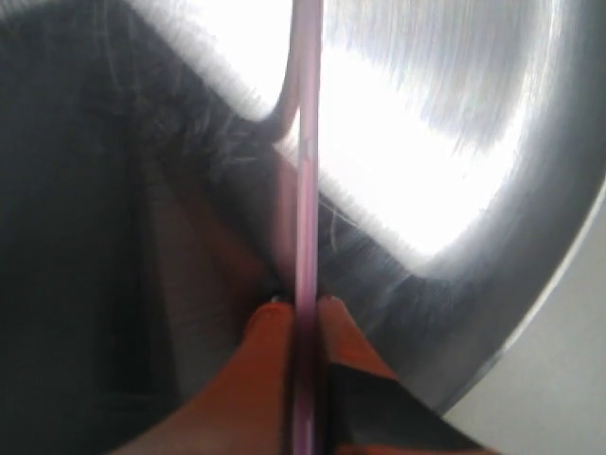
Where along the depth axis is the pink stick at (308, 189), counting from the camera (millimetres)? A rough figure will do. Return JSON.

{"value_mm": 115}

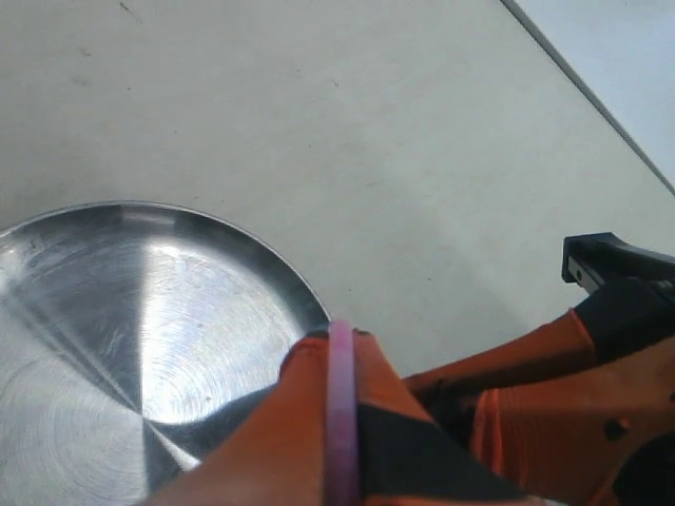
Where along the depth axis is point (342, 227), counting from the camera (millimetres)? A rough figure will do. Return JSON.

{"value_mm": 414}

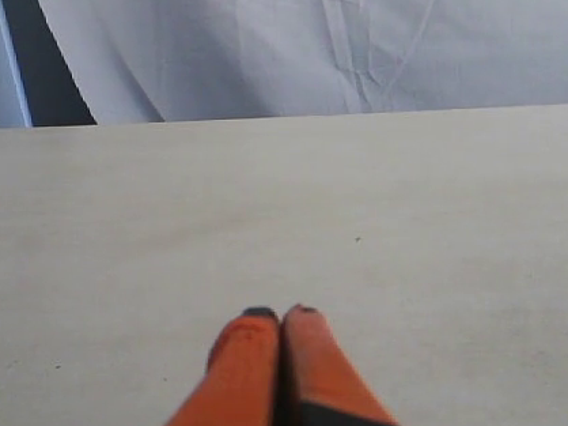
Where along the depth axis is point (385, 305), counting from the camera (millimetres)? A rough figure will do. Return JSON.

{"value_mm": 429}

